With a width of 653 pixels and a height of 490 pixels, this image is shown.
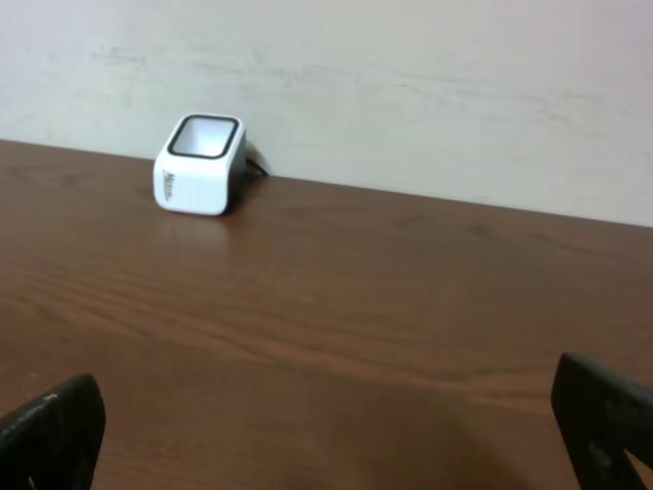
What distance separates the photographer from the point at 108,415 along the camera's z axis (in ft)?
0.29

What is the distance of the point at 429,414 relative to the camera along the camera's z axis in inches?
11.72

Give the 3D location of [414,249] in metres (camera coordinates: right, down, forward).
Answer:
(0.095, 0.005, 0.479)

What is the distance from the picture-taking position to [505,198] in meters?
0.58

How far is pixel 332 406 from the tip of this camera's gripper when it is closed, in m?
0.21

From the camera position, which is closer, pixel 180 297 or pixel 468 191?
pixel 180 297

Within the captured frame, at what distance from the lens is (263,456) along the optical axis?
0.26 meters

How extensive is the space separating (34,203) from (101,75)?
8.32 inches

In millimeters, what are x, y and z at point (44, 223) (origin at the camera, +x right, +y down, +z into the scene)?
(-308, -23, 473)

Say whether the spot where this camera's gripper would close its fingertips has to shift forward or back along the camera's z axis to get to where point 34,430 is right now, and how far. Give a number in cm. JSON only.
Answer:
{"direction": "back", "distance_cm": 2.7}

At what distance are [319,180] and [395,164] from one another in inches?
4.24

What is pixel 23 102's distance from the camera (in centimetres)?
64.5

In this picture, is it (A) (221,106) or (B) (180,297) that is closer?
(B) (180,297)

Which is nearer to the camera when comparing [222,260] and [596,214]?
[222,260]

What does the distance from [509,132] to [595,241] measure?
16.4 centimetres

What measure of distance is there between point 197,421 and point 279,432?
5.3 cm

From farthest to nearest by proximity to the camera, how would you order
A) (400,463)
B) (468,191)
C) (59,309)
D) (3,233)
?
(468,191)
(3,233)
(59,309)
(400,463)

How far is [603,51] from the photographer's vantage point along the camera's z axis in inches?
19.09

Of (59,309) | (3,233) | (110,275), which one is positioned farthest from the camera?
(3,233)

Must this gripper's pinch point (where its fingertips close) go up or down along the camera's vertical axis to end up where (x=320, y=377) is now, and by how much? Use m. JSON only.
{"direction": "down", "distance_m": 0.061}

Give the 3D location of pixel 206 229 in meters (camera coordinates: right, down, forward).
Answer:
(-0.133, -0.017, 0.486)

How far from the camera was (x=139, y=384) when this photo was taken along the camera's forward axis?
0.986ft

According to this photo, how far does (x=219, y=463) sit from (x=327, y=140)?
43.2 cm

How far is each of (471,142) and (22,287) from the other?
510 mm

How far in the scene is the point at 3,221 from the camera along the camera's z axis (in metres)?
0.47

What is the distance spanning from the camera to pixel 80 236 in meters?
0.46

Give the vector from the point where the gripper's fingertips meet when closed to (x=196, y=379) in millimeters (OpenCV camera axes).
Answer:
(-89, 60, 213)
